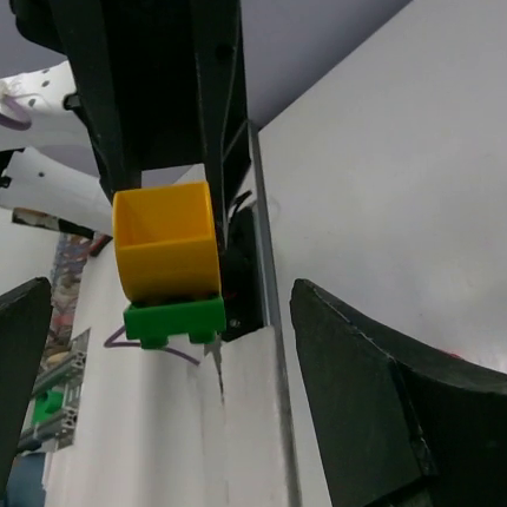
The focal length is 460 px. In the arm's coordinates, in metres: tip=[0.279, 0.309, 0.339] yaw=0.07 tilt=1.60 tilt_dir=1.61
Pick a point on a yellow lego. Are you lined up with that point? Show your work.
Yellow lego: pixel (165, 250)
Going straight down, the gripper lands at: (169, 286)
Error right in the picture ~ 0.009 m
Error up in the picture ~ 0.004 m
Picture right, in the arm's axes = (cos(yaw), sin(yaw)) = (cos(0.07), sin(0.07)) = (0.998, 0.070)
Picture up, in the arm's axes = (-sin(yaw), cos(yaw)) = (-0.070, 0.998)
Move = error right * picture right + error up * picture up = 0.009 * (0.998, 0.070) + 0.004 * (-0.070, 0.998) = (0.009, 0.005) m
Target = tip + move = (0.279, 0.309) + (0.009, 0.005) = (0.288, 0.314) m
Length of the move = sqrt(0.009**2 + 0.005**2) = 0.010 m
Lined up (within 0.02 m)? 0.010 < 0.02, so yes
